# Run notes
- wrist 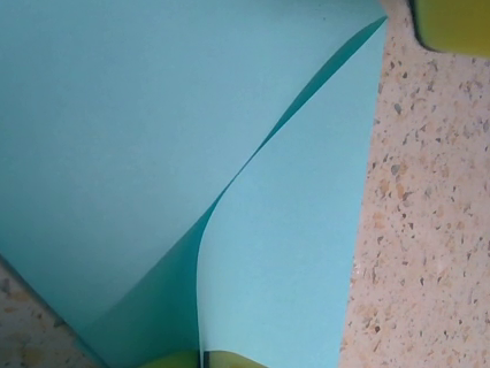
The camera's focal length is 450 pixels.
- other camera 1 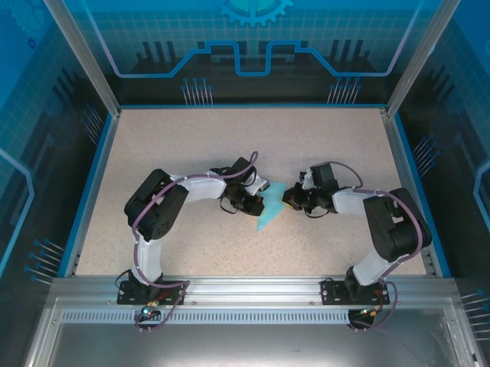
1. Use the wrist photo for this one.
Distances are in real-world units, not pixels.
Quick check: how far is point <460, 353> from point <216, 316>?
about 10.5 cm
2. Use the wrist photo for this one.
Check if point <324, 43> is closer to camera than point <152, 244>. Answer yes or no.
no
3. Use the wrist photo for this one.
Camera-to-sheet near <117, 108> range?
about 7.8 cm
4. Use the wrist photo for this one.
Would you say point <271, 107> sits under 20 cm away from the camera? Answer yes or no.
yes
